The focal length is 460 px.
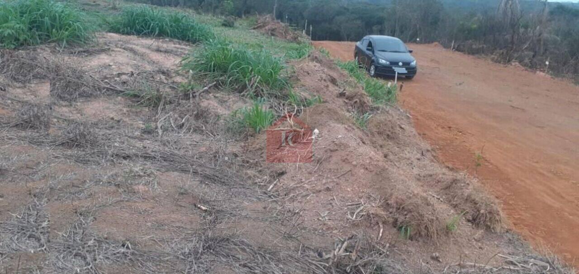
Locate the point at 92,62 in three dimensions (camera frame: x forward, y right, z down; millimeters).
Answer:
(7945, -3391, -1284)

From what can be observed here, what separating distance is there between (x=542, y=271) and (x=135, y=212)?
3615 mm

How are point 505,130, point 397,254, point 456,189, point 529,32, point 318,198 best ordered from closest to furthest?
1. point 397,254
2. point 318,198
3. point 456,189
4. point 505,130
5. point 529,32

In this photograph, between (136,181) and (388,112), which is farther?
(388,112)

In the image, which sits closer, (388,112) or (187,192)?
(187,192)

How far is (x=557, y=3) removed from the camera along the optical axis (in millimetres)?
40938

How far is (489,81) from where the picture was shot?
16.8 metres

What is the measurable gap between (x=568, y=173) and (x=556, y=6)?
37.4 metres

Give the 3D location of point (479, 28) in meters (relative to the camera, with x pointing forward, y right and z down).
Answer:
(23.86, 9.83, -5.61)

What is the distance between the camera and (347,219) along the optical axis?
4.27 m

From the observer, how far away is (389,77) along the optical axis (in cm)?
1577

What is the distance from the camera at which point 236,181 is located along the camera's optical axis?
4.93 m

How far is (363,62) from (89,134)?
1252cm

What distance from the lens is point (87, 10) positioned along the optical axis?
54.6ft

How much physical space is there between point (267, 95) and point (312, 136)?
1785 mm

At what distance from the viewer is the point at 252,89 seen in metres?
7.42

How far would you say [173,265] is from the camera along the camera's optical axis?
3416mm

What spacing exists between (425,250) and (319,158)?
1.68 meters

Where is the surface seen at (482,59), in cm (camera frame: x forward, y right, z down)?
(2219, 929, -374)

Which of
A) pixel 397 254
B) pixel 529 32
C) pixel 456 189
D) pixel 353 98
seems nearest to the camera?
pixel 397 254

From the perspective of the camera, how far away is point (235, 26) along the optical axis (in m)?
22.9

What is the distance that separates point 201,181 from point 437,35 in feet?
89.4

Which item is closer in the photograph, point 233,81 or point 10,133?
point 10,133
